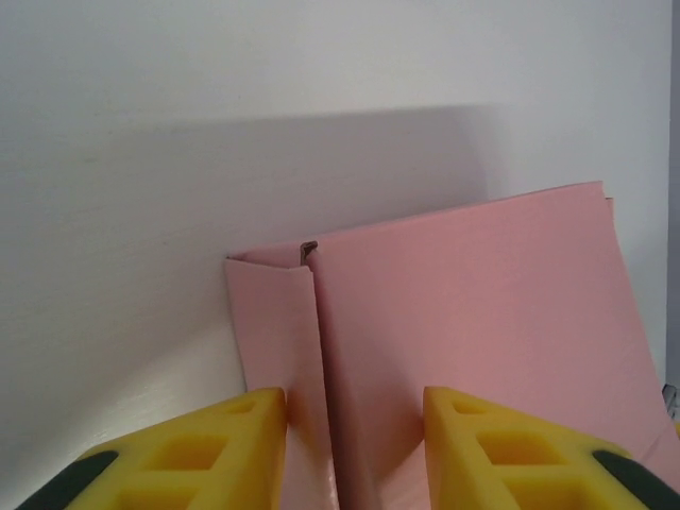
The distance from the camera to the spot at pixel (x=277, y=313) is 0.09 m.
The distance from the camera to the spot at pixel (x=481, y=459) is 0.06 m.
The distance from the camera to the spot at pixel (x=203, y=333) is 0.11 m.
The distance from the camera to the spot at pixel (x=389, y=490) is 0.08 m.
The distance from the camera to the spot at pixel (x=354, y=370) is 0.08 m.
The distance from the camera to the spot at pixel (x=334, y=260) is 0.08 m.
